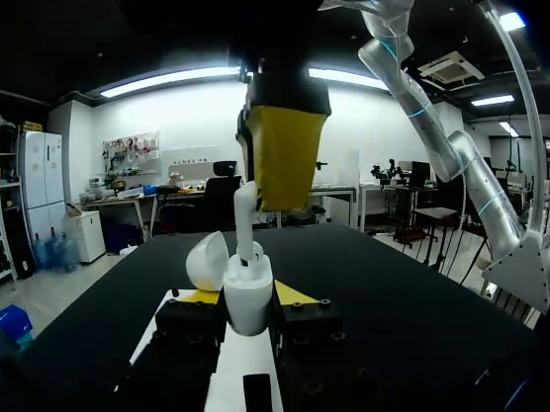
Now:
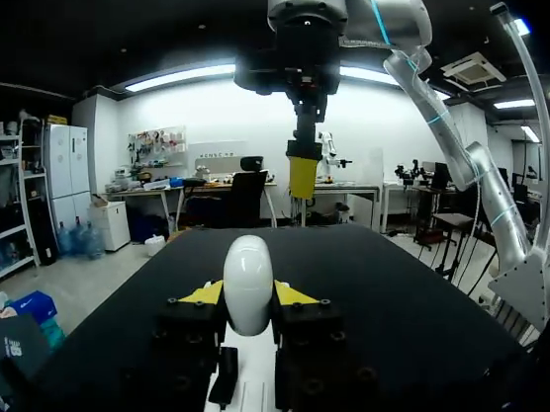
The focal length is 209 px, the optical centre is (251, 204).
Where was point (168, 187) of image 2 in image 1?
[142, 195]
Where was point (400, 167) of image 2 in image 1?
[376, 167]
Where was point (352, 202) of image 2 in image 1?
[328, 204]
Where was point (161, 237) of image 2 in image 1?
[136, 247]
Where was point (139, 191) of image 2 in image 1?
[113, 200]
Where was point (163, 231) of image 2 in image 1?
[138, 241]
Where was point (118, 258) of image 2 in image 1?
[94, 269]
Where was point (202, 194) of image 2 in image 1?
[176, 201]
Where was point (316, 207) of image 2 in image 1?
[292, 212]
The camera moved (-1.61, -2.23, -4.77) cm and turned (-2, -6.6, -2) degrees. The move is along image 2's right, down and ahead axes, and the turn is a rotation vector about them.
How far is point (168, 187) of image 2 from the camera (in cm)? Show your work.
Same point in image 1: (142, 195)
Lens distortion: too large to triangulate
Depth: about 275.2 cm
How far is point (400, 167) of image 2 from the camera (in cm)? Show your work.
Same point in image 1: (376, 167)
Lens distortion: too large to triangulate
Depth: about 246.4 cm
